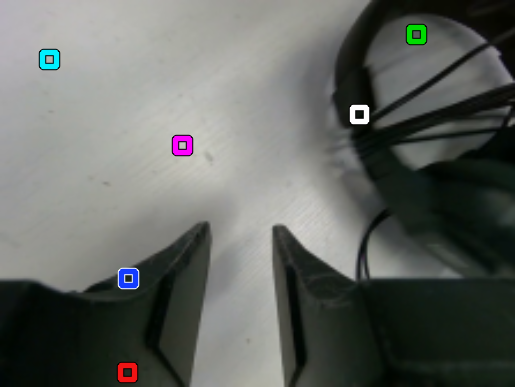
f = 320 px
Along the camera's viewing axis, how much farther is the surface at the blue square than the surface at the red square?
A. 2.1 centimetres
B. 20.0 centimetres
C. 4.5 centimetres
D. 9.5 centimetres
A
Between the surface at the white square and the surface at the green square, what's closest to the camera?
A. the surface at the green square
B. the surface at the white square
B
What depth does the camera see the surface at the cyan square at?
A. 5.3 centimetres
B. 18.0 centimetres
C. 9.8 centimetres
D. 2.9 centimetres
B
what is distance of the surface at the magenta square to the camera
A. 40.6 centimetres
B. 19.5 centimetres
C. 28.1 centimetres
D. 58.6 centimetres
B
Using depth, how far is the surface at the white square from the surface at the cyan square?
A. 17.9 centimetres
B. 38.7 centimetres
A
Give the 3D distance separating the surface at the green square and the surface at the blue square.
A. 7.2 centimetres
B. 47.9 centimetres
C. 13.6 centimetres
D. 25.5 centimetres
D
